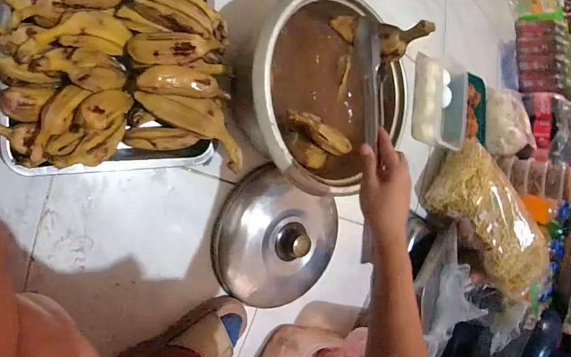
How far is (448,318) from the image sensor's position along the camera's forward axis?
932mm

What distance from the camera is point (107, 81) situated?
41.8cm

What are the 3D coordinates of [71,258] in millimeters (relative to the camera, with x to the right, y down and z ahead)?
(-289, 114, 465)

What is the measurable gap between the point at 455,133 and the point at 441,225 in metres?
0.229

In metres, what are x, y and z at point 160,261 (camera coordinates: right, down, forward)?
(-0.181, 0.124, 0.541)

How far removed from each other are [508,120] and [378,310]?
97.8cm

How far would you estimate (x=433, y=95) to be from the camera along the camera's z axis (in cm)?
83.0

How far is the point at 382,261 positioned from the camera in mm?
366

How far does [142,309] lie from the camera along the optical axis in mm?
530

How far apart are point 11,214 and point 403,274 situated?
1.549 feet

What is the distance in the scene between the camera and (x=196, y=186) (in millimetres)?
568

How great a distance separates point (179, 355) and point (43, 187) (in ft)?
1.054

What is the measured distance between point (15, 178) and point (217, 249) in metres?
0.327

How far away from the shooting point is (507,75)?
118.8 cm

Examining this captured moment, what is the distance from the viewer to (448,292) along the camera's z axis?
939mm

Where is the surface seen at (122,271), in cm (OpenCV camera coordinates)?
(-22.8, 13.7, 50.8)

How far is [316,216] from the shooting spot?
70.9 cm
